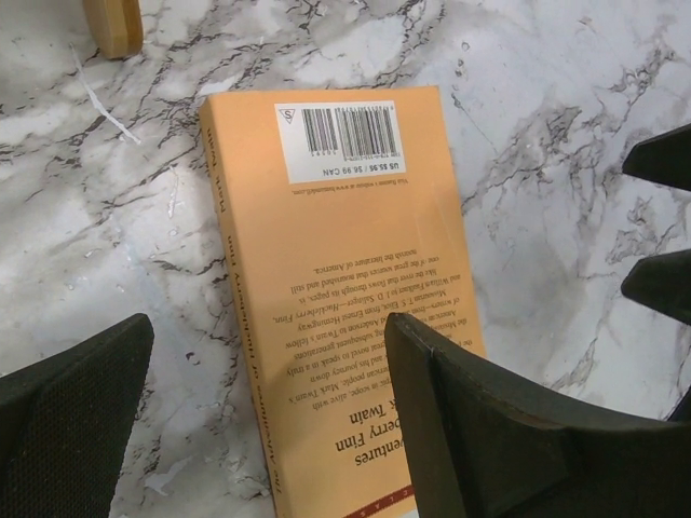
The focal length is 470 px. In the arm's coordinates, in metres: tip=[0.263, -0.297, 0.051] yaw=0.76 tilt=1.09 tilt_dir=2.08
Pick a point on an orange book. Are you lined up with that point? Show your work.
Orange book: pixel (328, 159)
Going straight down, the gripper lands at: (235, 325)
Error right in the picture ≈ 0.034 m
Error up in the picture ≈ 0.066 m
Picture right, in the arm's axes = (cos(yaw), sin(yaw)) = (cos(0.76), sin(0.76)) = (0.725, 0.689)
Picture up, in the arm's axes = (-sin(yaw), cos(yaw)) = (-0.689, 0.725)
Move = error right · picture right + error up · picture up = 0.034 · (0.725, 0.689) + 0.066 · (-0.689, 0.725) = (-0.021, 0.071) m
New position = tip + move = (0.263, -0.297) + (-0.021, 0.071) = (0.242, -0.226) m
Distance to move = √((-0.021)² + 0.071²) = 0.074 m
Lined up (within 0.02 m)? 0.074 ≥ 0.02, so no
